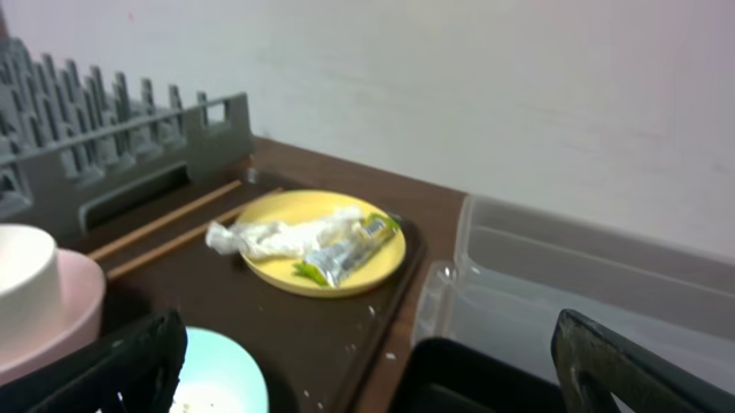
Q1. Starting at the gripper's fingertips, how far do you go along each camera axis (x right, y down, z forward) to get to the cup? Answer in m as x, y, z.
A1. (-0.190, 0.024, 0.116)

